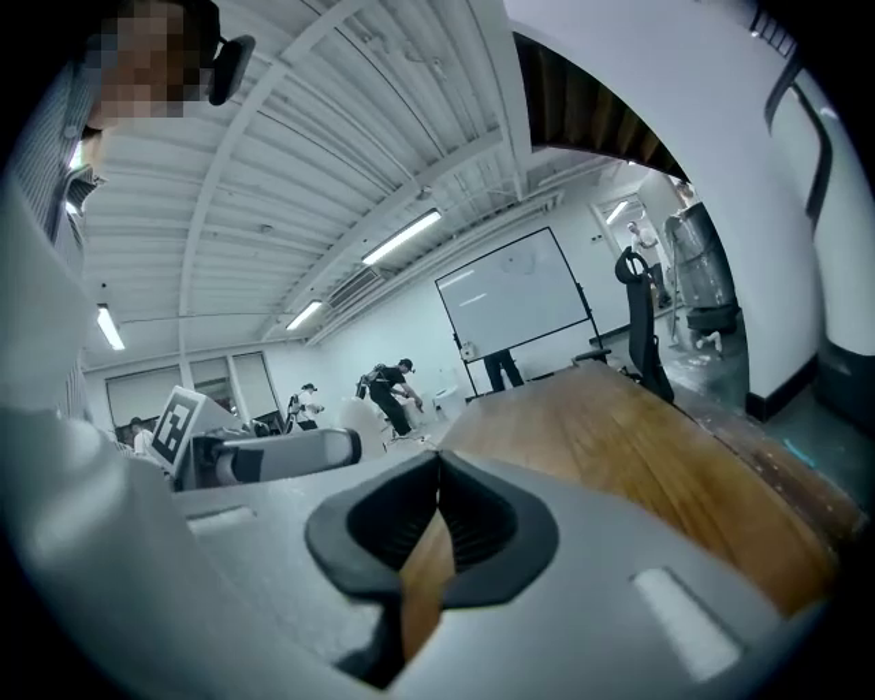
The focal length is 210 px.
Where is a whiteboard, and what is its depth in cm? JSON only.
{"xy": [521, 293], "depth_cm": 174.1}
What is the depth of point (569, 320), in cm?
161.3
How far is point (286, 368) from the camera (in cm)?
396.7
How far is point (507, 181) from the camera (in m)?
2.288
